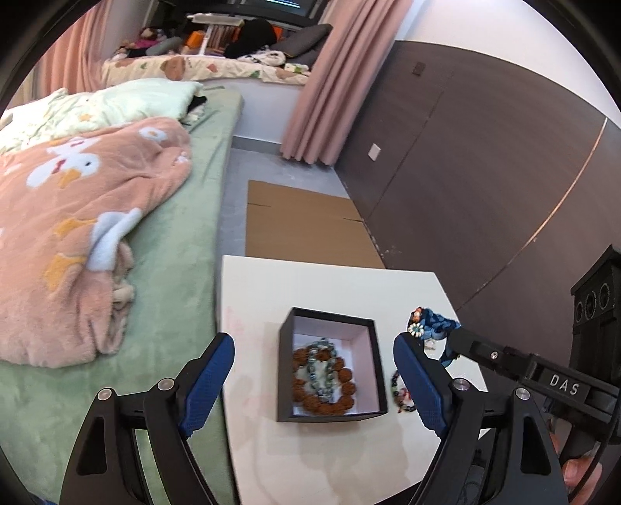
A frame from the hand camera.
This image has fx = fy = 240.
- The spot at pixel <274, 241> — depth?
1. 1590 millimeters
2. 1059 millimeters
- 2
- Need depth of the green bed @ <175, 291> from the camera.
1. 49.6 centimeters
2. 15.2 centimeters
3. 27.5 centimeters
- 3
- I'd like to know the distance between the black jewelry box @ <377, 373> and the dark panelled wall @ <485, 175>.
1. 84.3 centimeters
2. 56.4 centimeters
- 1
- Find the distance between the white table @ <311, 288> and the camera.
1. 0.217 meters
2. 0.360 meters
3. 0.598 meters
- 2
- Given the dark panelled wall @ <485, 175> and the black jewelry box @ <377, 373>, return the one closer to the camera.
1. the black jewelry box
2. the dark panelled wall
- 1
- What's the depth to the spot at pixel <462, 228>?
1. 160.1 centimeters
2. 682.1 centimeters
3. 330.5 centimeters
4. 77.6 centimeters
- 4
